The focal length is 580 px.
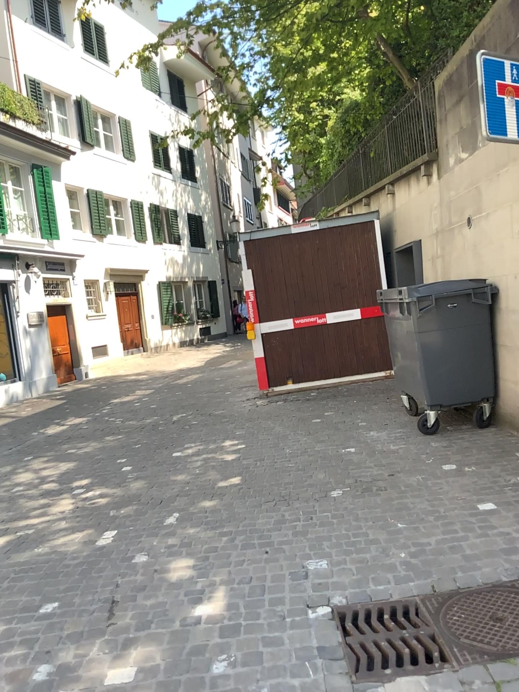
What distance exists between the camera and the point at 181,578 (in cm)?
300

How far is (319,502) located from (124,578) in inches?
53.6

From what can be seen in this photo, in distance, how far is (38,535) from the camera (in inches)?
155

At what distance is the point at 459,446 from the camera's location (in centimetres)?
460

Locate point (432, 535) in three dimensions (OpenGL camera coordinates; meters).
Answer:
(0.93, -1.04, -3.13)

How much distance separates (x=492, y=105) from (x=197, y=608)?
3.46 m

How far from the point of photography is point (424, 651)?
219 centimetres

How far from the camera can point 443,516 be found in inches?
132

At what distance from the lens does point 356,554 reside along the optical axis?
120 inches

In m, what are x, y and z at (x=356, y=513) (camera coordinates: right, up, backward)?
(0.60, -1.05, -3.57)

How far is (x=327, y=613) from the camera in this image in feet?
8.28

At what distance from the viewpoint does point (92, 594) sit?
116 inches

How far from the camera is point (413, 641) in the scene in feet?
7.43

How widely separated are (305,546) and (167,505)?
1.35m

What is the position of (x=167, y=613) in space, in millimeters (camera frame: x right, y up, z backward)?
(-431, -1249, -2670)
